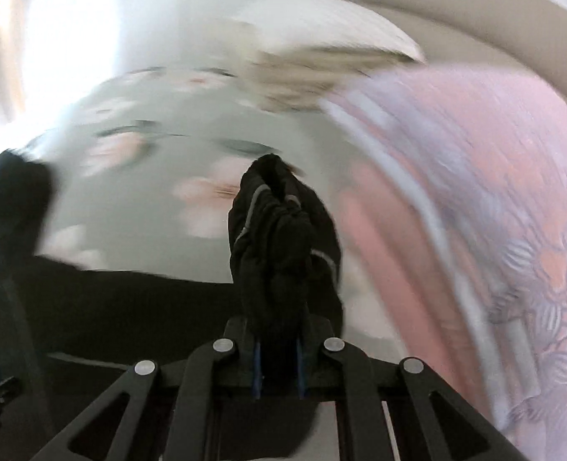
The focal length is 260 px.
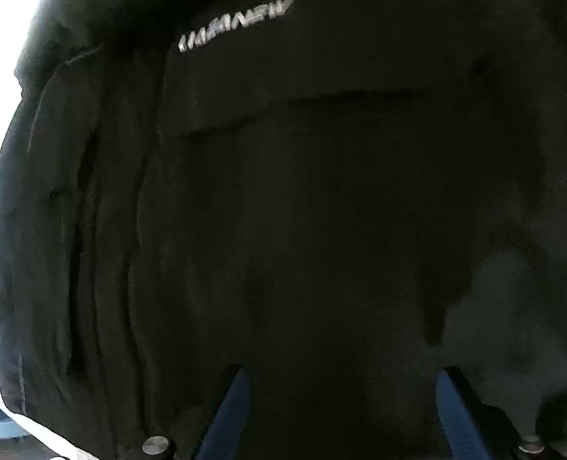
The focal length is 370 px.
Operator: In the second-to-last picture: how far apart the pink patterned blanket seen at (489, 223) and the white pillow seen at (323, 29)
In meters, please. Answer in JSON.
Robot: {"estimate_m": 0.535}
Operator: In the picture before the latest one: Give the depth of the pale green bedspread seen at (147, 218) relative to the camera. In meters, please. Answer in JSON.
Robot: {"estimate_m": 0.359}
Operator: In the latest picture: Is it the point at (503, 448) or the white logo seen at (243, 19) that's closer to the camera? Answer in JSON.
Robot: {"estimate": "point at (503, 448)"}
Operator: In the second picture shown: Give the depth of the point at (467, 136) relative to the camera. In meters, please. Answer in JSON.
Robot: {"estimate_m": 0.126}
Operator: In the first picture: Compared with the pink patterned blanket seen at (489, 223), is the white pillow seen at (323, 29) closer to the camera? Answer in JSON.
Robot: {"estimate": false}
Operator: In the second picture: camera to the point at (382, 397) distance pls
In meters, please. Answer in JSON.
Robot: {"estimate_m": 0.131}
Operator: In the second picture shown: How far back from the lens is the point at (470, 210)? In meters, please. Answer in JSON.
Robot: {"estimate_m": 0.123}
